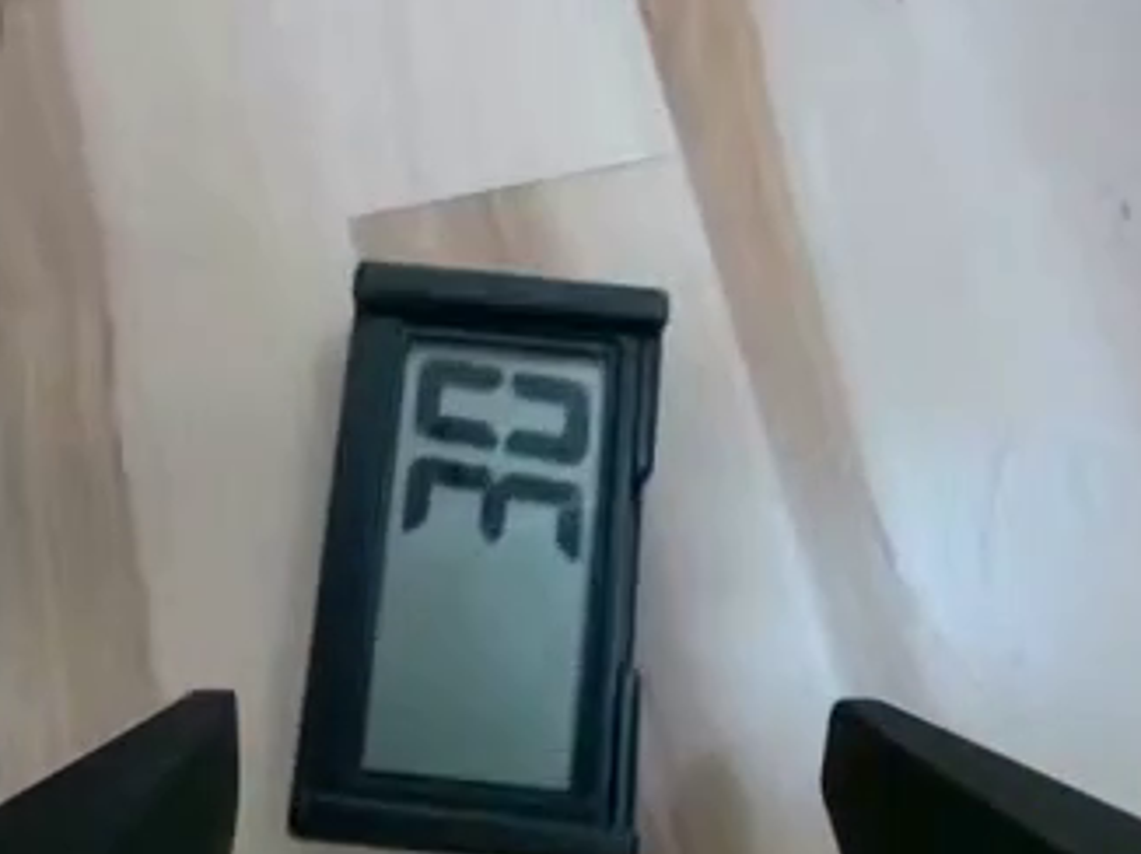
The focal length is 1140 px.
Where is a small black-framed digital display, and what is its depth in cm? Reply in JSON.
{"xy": [474, 687], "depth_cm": 12.0}
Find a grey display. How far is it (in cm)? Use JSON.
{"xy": [495, 453], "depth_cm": 12.5}
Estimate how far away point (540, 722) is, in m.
0.119
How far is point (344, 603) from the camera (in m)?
0.122
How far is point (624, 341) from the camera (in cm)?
12.7
